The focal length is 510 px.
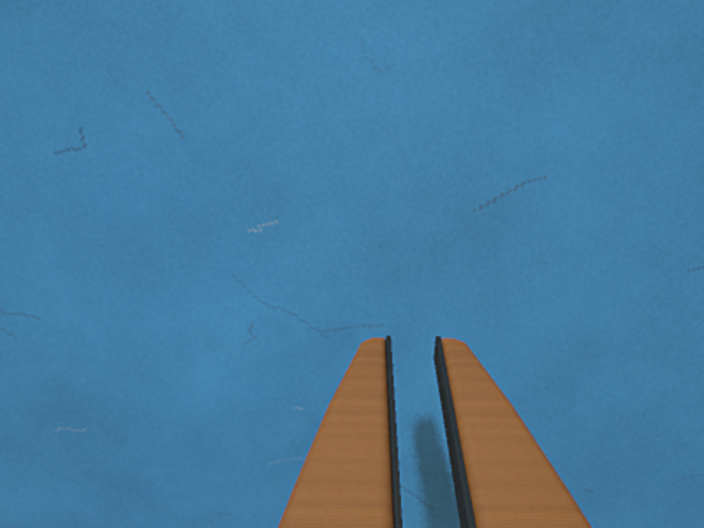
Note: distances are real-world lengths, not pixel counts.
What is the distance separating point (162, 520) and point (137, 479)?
2.3cm

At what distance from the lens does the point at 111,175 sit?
114 millimetres

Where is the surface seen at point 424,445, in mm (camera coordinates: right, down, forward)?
(22, 55, 154)

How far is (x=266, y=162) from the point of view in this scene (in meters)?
0.111

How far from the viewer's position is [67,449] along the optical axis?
0.532 ft

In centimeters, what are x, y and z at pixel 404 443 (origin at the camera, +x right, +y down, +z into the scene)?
(1.6, 5.5, 15.4)

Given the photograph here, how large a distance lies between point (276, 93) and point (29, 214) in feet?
0.218

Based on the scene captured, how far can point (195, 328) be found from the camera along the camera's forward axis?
0.135 meters

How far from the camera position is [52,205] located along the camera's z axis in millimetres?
118

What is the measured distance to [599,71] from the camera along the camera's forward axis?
0.099 meters

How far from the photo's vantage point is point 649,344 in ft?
0.430

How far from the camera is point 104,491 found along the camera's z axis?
17.3cm

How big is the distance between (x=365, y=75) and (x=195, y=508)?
0.154 m

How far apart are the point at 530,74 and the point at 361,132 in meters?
0.034

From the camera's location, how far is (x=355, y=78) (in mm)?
101

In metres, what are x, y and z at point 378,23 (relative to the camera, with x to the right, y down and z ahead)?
(0.005, -0.044, 0.096)
